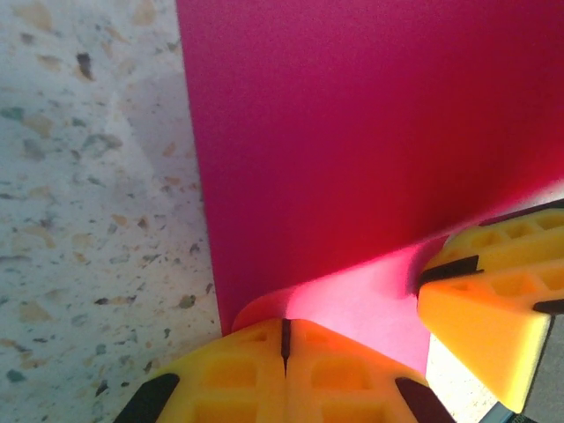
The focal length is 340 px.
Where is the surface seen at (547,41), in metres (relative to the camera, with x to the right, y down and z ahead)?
(0.100, -0.064, 0.128)

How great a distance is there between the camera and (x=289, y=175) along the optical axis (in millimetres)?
80

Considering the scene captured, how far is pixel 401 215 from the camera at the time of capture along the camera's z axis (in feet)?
0.37

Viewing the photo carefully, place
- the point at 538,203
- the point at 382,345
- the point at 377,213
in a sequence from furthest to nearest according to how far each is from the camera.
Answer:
1. the point at 538,203
2. the point at 382,345
3. the point at 377,213

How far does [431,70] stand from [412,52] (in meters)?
0.01

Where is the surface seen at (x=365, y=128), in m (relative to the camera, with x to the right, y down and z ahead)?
(0.022, -0.021, 0.089)

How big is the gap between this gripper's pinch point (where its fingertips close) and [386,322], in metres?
0.05

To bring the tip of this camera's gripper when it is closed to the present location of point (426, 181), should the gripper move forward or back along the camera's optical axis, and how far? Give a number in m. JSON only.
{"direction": "forward", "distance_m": 0.020}

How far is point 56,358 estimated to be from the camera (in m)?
0.06

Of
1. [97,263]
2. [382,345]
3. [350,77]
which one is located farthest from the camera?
[382,345]

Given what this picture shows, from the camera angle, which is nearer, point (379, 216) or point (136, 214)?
point (136, 214)

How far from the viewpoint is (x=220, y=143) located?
0.07m

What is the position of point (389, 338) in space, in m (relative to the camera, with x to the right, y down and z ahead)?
(0.042, 0.050, 0.133)

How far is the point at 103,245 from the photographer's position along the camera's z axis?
0.06 meters

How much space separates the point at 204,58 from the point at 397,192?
2.79 inches

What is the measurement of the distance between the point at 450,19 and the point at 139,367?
0.12 metres

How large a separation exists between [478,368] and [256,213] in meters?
0.09

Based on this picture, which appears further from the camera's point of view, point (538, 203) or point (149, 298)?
point (538, 203)

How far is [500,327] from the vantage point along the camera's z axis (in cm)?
9.6

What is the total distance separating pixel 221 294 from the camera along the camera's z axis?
79 mm

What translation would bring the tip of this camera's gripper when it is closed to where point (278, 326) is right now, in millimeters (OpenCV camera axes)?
(-2, -6, -10)

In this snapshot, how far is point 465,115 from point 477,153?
21 millimetres

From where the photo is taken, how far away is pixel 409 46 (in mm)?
88

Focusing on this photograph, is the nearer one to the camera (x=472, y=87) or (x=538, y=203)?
(x=472, y=87)

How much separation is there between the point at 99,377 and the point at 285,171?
57 millimetres

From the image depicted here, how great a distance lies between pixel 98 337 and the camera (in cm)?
6.5

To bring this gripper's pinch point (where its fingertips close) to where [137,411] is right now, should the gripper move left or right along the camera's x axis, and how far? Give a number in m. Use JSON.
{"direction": "left", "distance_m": 0.024}
